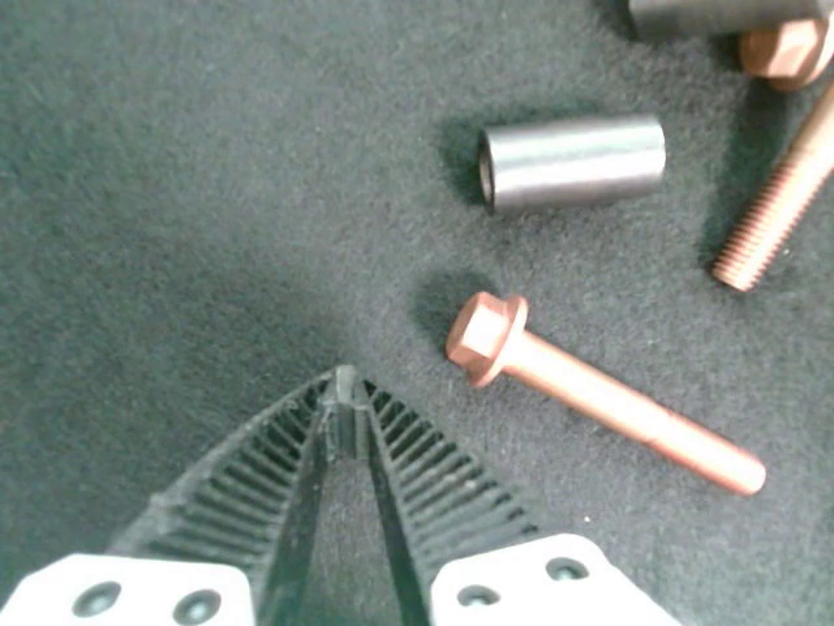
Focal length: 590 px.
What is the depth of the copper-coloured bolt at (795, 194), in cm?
14.1
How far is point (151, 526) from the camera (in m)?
0.086
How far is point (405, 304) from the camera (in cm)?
15.8
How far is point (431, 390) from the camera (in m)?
0.159
